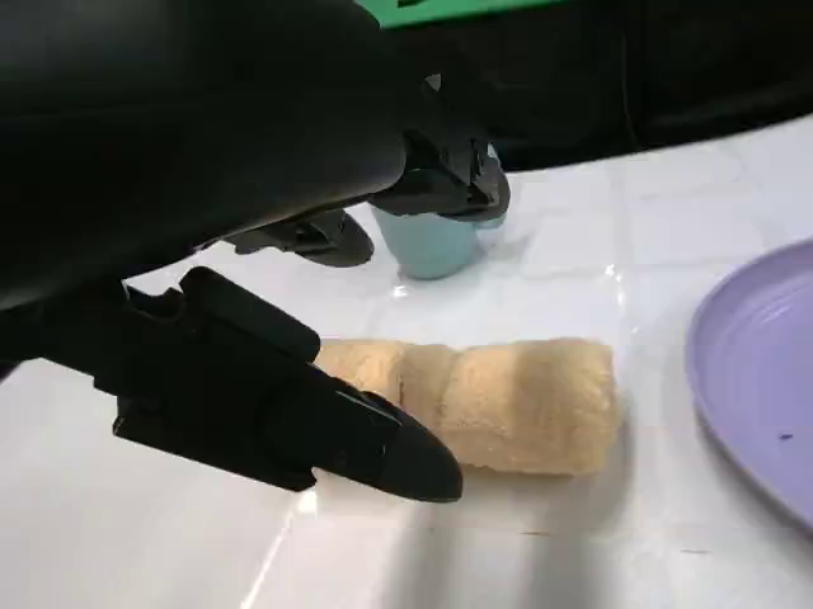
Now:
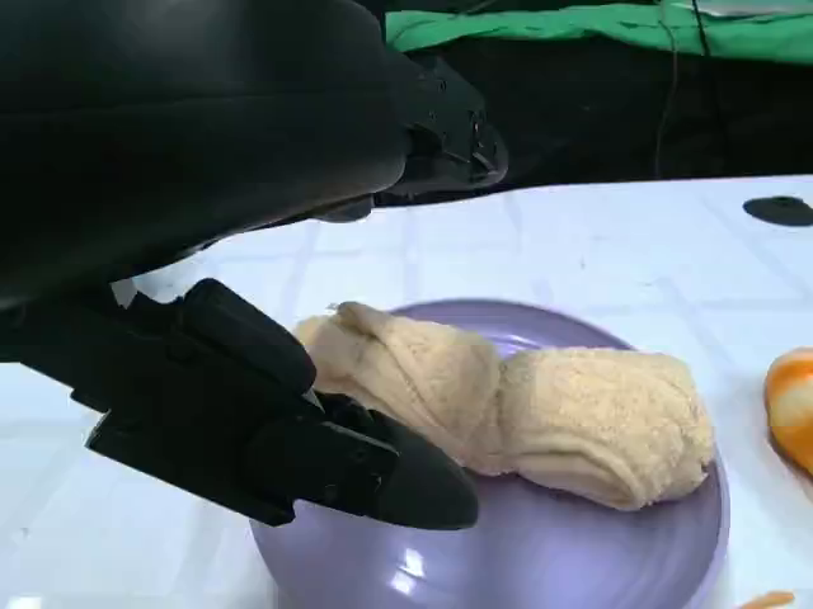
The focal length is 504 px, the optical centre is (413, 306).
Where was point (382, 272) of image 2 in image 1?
[723, 206]
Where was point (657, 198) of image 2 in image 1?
out of view
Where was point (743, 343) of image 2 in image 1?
out of view
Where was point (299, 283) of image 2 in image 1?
[627, 227]
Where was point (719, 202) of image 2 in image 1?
out of view
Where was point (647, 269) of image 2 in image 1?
out of view
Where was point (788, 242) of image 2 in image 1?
out of view
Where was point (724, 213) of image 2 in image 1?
out of view
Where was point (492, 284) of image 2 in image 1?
out of view
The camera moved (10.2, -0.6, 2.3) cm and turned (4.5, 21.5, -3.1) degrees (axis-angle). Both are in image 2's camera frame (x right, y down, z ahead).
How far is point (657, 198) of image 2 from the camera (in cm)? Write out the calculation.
Same point in image 1: out of view, so can't triangulate
Estimated depth ≈ 46.6 cm
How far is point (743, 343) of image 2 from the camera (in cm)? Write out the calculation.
Same point in image 1: out of view, so can't triangulate
Estimated depth ≈ 29.2 cm
